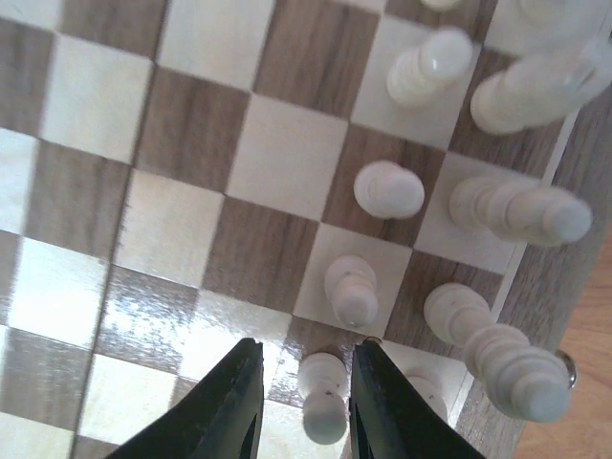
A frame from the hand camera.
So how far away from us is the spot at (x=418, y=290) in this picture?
0.116 m.
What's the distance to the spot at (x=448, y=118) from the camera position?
I'd estimate 0.108 m.
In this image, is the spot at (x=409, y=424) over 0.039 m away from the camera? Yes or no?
Yes.
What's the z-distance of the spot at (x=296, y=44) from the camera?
About 0.106 m from the camera.
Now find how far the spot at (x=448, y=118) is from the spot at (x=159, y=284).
It's about 0.101 m.
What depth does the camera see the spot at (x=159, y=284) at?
Approximately 0.116 m.
